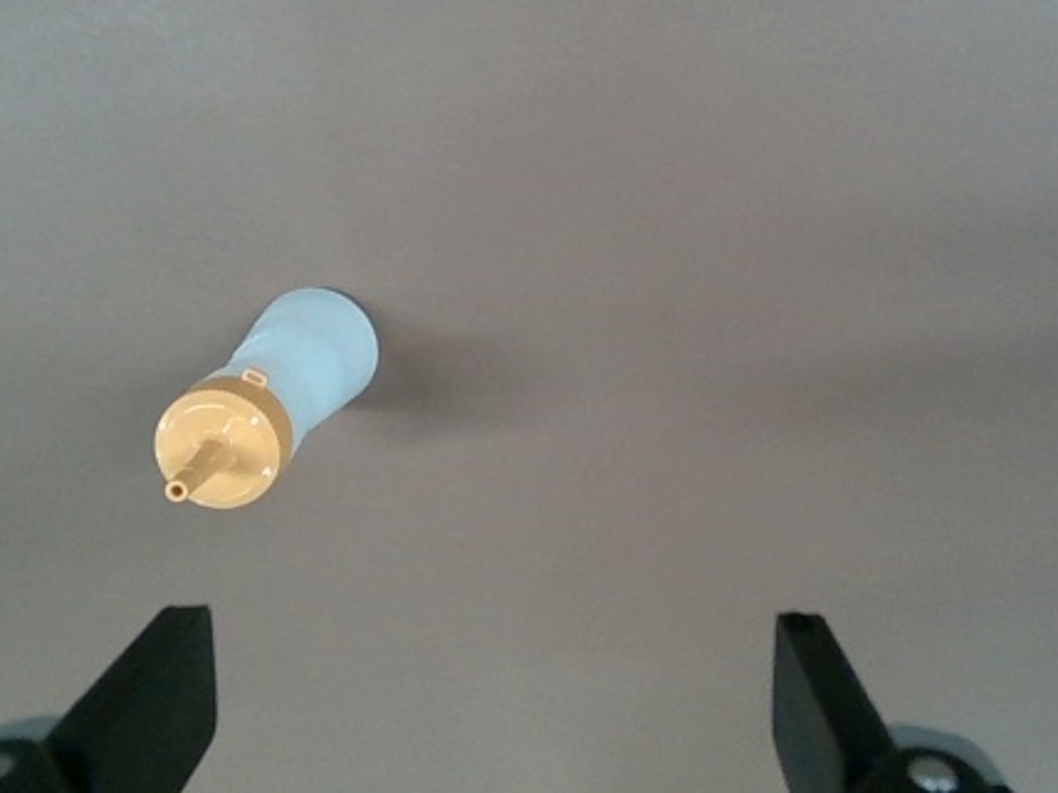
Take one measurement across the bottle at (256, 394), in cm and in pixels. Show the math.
Physical size ≈ 4.8 cm
Edge pixels: (225, 364), (301, 439)
Size in the image = sqrt((301 - 225)^2 + (439 - 364)^2) = 107 px
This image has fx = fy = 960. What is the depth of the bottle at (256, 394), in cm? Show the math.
Distance = focal length * physical size / size in the image = 960 * 4.8 / 107 = 43.1 cm
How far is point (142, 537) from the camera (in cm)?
58.2
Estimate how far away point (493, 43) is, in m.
0.514
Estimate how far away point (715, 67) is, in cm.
51.5
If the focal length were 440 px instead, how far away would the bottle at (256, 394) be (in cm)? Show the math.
Distance = focal length * physical size / size in the image = 440 * 4.8 / 107 = 19.7 cm
